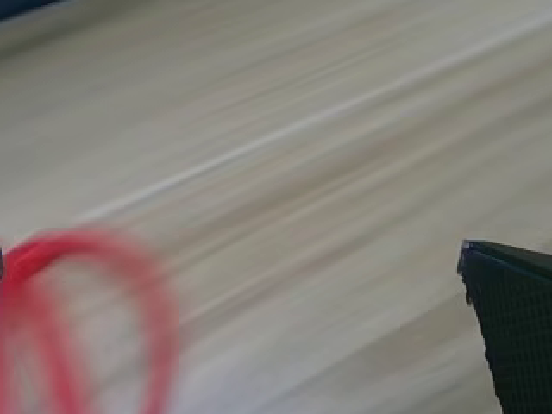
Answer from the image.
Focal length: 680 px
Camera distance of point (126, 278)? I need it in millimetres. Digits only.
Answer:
244
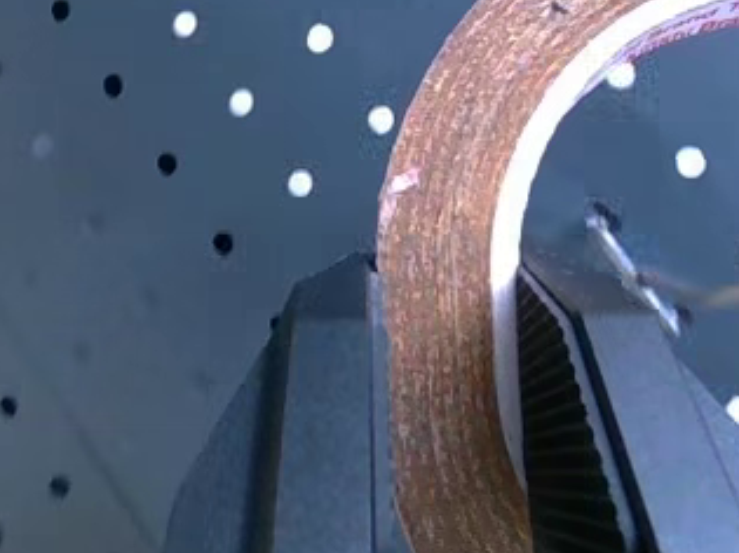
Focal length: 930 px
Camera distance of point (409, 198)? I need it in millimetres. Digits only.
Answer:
101
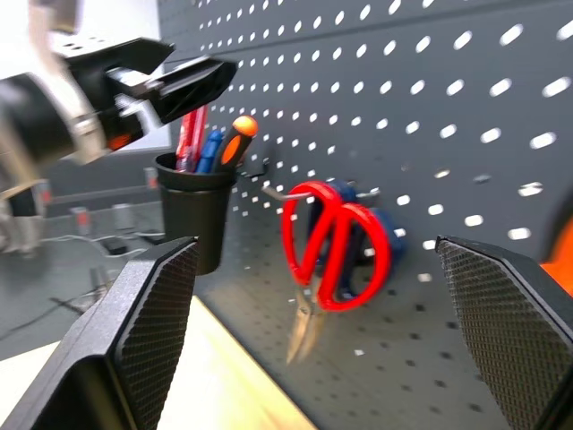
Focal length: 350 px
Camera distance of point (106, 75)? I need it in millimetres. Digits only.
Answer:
223
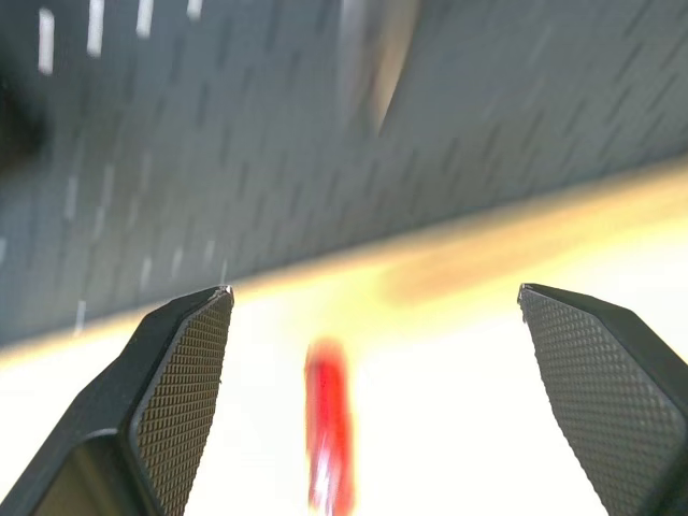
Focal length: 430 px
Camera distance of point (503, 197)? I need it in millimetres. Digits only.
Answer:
324
